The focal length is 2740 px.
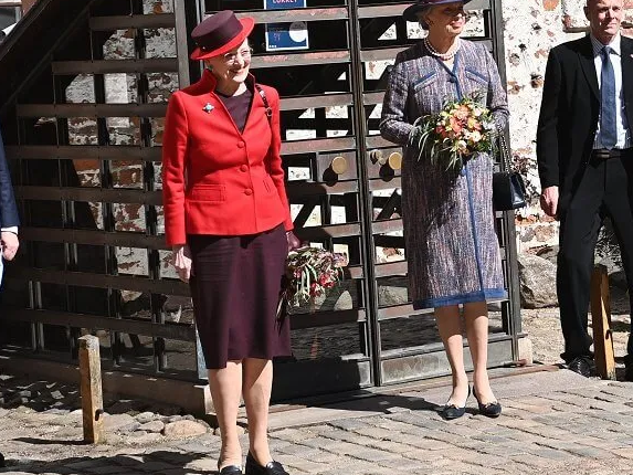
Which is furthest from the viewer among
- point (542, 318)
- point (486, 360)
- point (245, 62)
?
point (542, 318)

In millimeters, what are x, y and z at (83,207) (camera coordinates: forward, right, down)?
(16100, -1369, -178)

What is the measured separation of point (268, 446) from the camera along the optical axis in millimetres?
12020

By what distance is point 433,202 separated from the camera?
1286cm

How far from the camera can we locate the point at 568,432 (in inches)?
479

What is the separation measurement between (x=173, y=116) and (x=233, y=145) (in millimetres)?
270

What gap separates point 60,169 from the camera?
15.2 metres

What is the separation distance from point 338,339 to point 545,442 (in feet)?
15.1

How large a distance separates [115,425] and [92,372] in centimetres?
70

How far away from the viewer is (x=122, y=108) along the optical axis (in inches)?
549

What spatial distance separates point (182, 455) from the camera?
1208 cm

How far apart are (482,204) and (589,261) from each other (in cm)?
155

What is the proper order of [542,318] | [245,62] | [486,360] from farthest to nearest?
[542,318], [486,360], [245,62]

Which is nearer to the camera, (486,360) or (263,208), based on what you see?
(263,208)

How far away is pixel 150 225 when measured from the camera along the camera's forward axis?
1403cm

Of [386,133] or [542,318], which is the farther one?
[542,318]

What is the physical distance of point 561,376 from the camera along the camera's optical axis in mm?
14245

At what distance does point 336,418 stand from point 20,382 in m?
3.14

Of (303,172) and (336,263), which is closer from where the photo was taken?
(336,263)

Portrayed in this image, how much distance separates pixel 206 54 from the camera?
10.9 meters

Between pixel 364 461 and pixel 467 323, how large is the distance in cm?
162

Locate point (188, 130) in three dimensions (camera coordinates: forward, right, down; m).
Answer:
(11.07, -0.52, -0.43)

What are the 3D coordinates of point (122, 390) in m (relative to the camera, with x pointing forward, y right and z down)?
(14.51, -1.03, 0.81)
